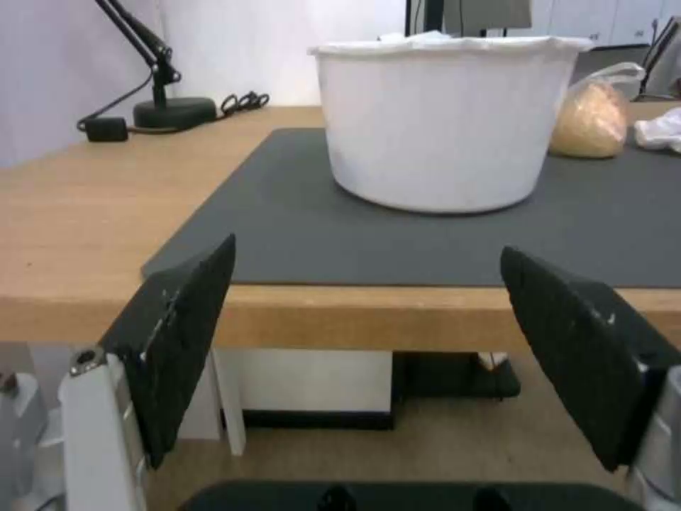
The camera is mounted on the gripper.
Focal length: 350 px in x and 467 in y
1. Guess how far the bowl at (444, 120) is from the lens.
23.6 cm
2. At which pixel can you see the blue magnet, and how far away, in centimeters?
can't see any blue magnet
